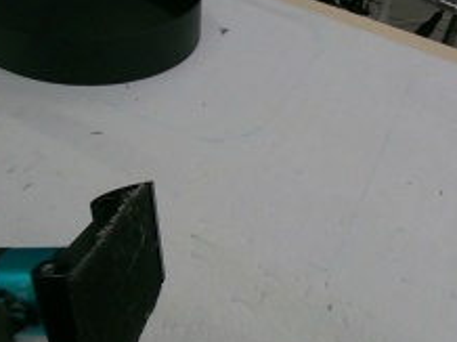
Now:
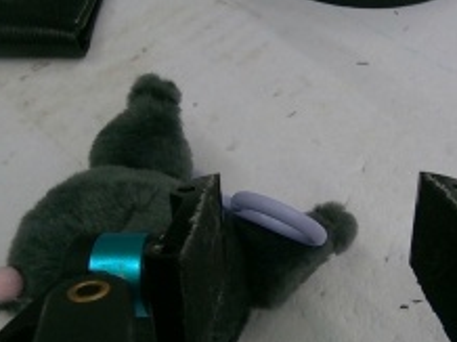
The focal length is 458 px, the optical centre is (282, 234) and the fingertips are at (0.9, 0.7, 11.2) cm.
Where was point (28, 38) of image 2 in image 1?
out of view
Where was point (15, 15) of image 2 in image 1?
out of view
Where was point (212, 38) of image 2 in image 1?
out of view
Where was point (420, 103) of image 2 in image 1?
[150, 160]
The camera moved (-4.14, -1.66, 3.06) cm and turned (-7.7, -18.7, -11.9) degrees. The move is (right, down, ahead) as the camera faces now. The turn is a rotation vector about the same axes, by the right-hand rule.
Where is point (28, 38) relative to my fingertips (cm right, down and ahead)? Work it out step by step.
Match in image 1: out of view, so can't triangulate
Estimated depth ≈ 21.5 cm
Right of the camera ≈ -12.1 cm
Down from the camera ≈ -9.3 cm
Offset = (right, down, depth) − fingertips = (-12.1, -9.3, 21.5) − (0.9, 0.7, 11.2) = (-13.0, -10.0, 10.3) cm
Between the fingers? no
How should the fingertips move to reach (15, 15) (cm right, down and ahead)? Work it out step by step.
Match in image 1: out of view, so can't triangulate
Estimated depth ≈ 21.8 cm
Right of the camera ≈ -12.9 cm
Down from the camera ≈ -10.5 cm
Offset = (right, down, depth) − fingertips = (-12.9, -10.5, 21.8) − (0.9, 0.7, 11.2) = (-13.8, -11.2, 10.6) cm
Between the fingers? no
